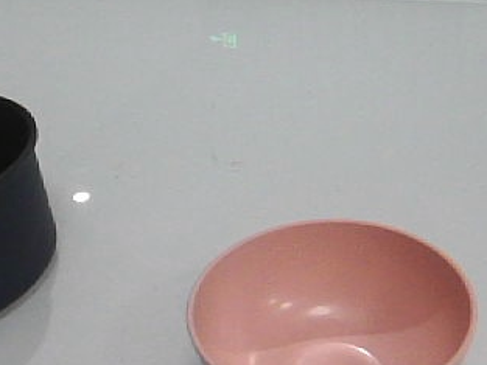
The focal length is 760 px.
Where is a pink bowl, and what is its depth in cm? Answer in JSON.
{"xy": [310, 303], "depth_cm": 41.4}
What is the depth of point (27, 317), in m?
0.453
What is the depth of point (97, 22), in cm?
86.5
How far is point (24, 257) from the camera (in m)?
0.453
